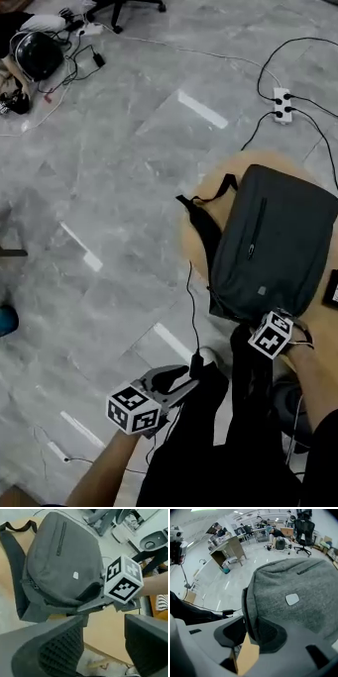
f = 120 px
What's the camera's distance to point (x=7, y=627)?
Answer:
About 72.3 cm.
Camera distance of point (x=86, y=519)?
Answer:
About 191.7 cm.
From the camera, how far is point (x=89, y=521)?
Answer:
About 189.9 cm.
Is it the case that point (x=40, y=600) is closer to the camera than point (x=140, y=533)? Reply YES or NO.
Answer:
YES.
